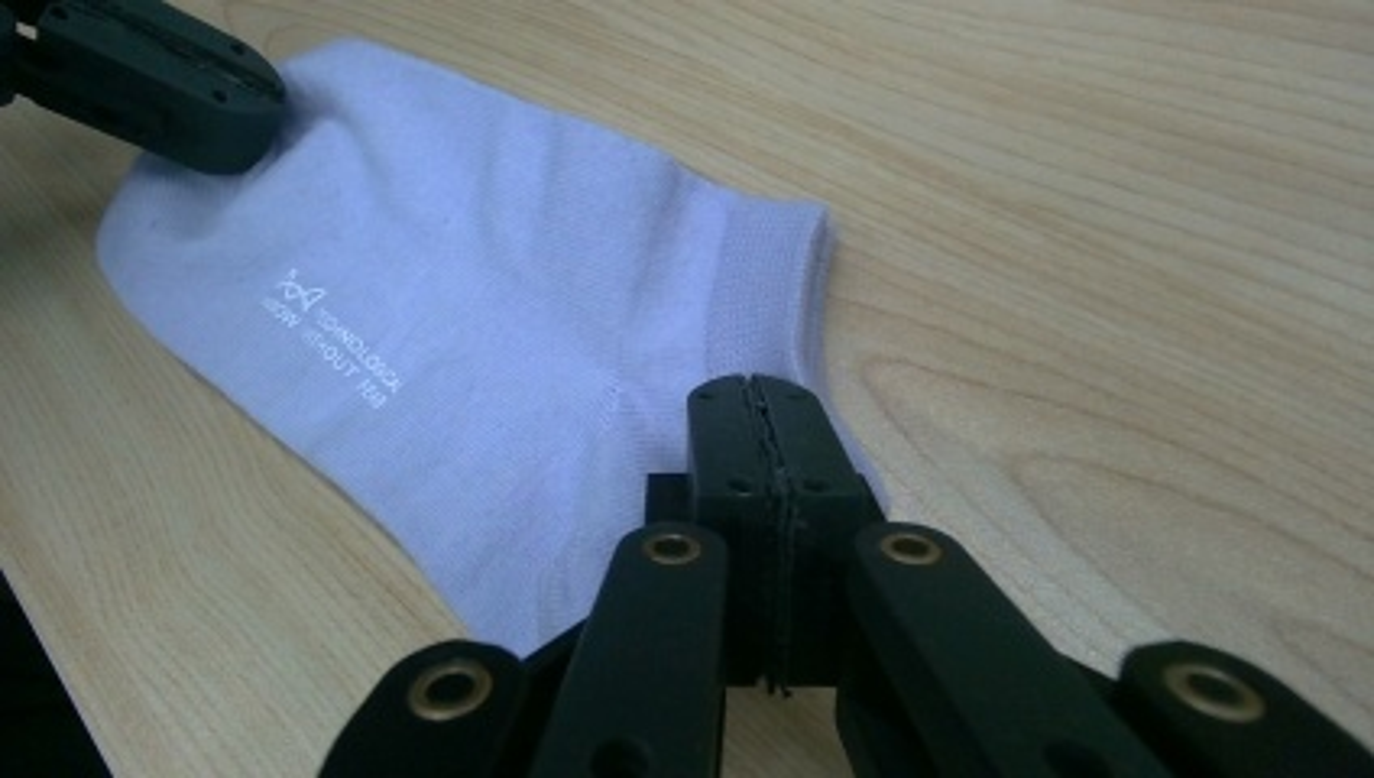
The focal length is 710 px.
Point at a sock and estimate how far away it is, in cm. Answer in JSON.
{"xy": [468, 341], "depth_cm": 12.8}
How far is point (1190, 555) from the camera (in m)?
0.100
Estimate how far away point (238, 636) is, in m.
0.123
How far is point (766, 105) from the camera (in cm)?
15.2
